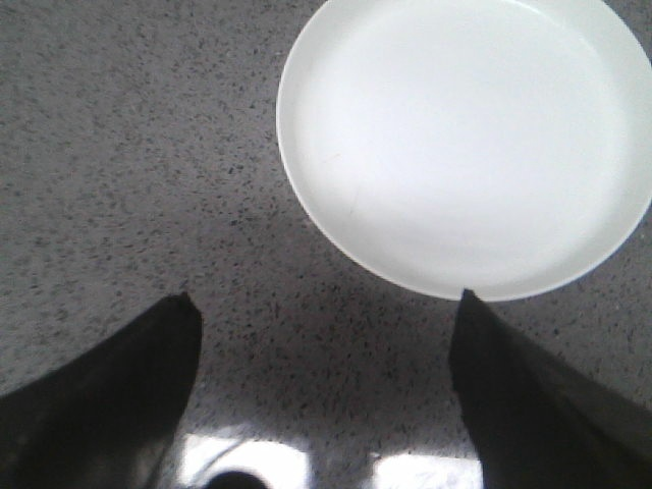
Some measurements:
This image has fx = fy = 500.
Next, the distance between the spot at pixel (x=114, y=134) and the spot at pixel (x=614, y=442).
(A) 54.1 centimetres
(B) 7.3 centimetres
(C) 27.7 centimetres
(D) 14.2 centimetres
C
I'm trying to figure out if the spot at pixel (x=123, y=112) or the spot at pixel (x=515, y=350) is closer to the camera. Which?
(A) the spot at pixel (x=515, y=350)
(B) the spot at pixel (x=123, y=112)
A
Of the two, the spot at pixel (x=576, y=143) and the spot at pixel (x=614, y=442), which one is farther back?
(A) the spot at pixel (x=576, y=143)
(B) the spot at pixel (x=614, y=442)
A
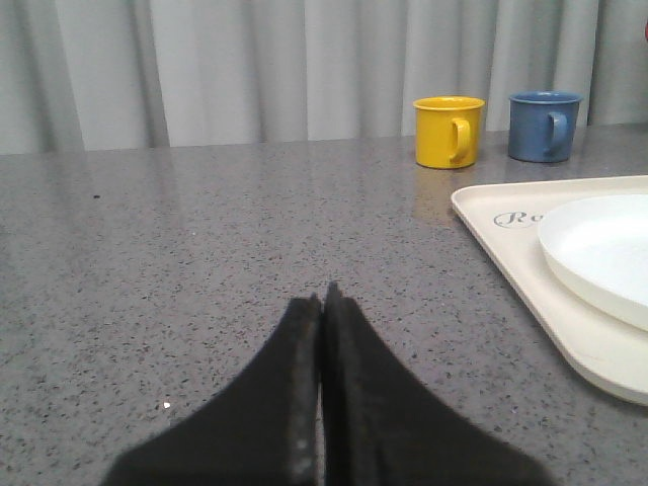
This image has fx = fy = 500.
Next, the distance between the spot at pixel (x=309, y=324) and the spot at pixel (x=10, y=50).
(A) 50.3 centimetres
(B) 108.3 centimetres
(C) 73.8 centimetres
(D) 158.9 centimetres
C
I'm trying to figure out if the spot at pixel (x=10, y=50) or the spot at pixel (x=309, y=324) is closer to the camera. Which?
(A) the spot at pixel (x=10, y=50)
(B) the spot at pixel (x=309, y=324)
B
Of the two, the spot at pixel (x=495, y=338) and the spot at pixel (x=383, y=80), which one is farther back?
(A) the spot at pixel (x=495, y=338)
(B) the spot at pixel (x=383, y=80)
B
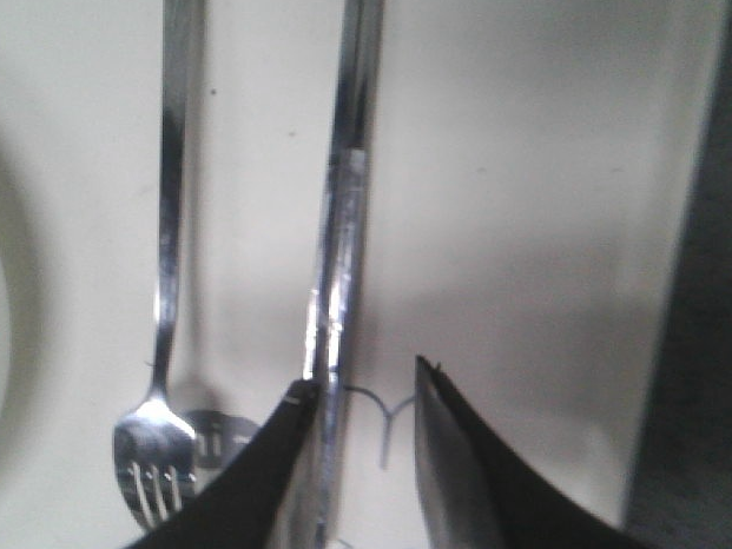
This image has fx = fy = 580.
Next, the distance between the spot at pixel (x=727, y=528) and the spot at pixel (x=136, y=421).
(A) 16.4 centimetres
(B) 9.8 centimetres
A
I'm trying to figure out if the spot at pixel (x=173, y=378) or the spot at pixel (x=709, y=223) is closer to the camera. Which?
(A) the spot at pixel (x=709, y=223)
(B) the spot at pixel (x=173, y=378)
A
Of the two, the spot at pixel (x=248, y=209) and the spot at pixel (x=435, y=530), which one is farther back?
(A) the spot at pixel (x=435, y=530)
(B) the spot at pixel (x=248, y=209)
B
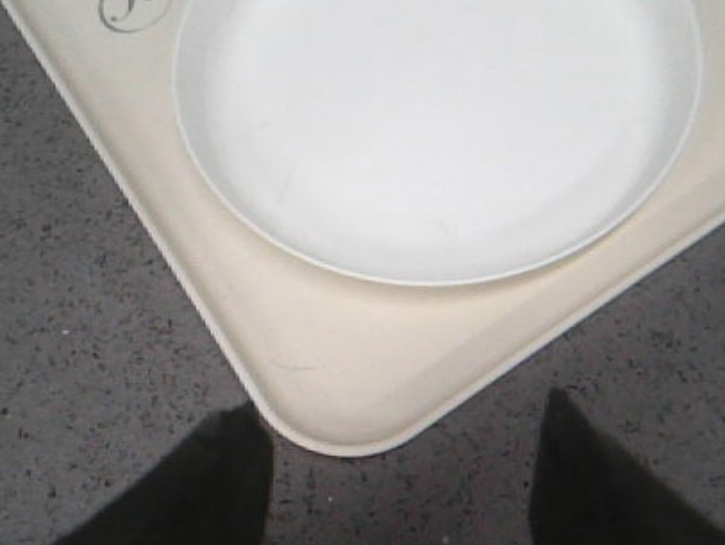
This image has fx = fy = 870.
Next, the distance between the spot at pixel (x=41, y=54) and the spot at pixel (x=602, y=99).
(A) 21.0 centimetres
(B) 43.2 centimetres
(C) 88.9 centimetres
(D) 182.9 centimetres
A
